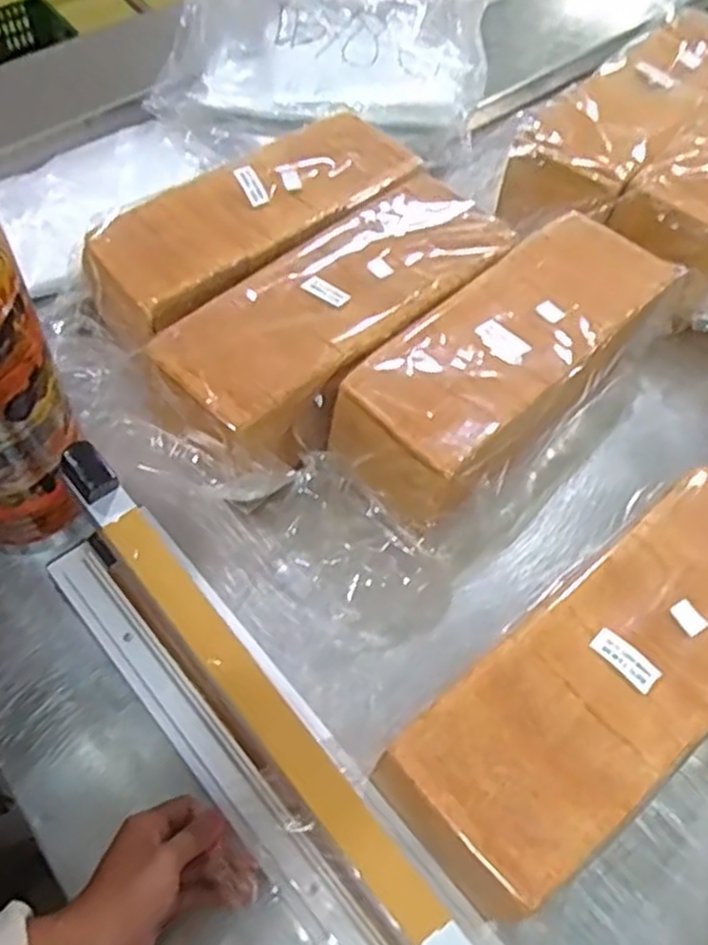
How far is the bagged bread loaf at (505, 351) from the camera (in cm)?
68.8
